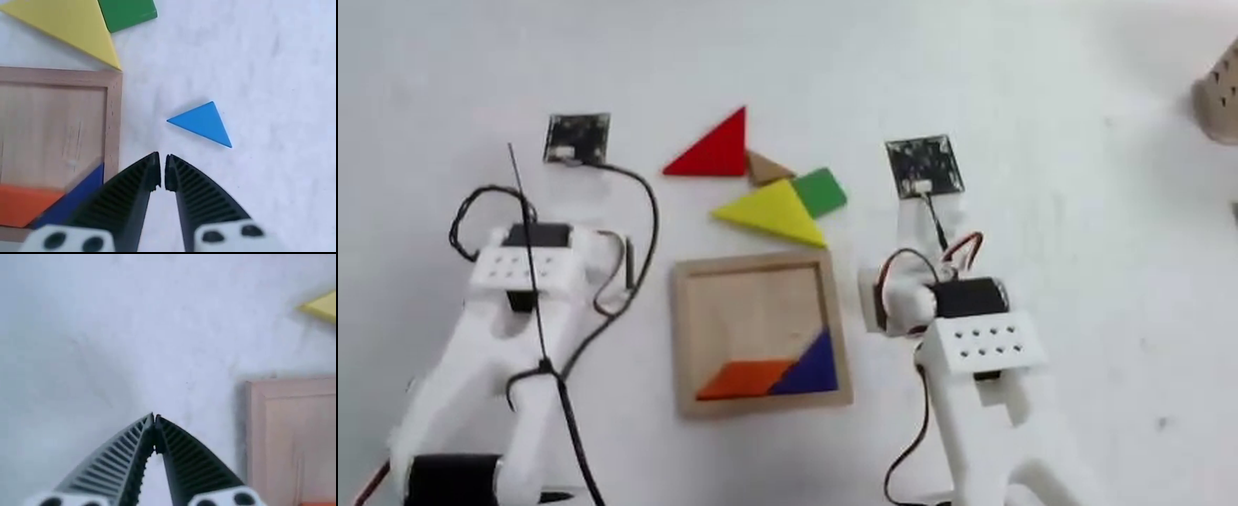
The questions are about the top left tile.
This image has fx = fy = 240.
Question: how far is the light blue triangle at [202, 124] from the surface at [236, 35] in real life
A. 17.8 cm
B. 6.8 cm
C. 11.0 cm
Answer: B. 6.8 cm

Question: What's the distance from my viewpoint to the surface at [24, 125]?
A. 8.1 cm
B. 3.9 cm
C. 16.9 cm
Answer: C. 16.9 cm

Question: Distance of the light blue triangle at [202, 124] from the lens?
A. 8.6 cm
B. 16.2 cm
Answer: B. 16.2 cm

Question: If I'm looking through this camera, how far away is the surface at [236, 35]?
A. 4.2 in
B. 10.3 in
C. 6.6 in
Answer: C. 6.6 in

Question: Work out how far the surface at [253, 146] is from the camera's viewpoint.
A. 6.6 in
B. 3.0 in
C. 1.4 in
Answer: A. 6.6 in

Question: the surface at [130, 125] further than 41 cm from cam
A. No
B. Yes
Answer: A. No

